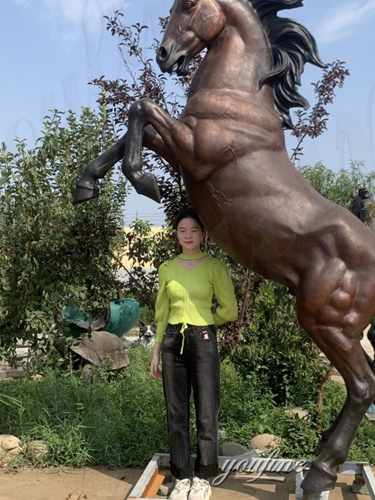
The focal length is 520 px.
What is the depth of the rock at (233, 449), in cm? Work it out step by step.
Edge pixels: (219, 448), (248, 450)
Actual size ≈ 20.2 cm
Apparent size = sqrt((248 - 219)^2 + (450 - 448)^2) = 29 px
Distance from the camera = focal length * actual size / apparent size = 520 * 20.2 / 29 = 362.2 cm
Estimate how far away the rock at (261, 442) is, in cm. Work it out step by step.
Edge pixels: (249, 444), (277, 439)
Actual size ≈ 21.5 cm
Apparent size = sqrt((277 - 249)^2 + (444 - 439)^2) = 28 px
Distance from the camera = focal length * actual size / apparent size = 520 * 21.5 / 28 = 399.3 cm
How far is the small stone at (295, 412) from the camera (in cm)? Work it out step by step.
Edge pixels: (285, 410), (307, 417)
Actual size ≈ 20.7 cm
Apparent size = sqrt((307 - 285)^2 + (417 - 410)^2) = 23 px
Distance from the camera = focal length * actual size / apparent size = 520 * 20.7 / 23 = 468.0 cm
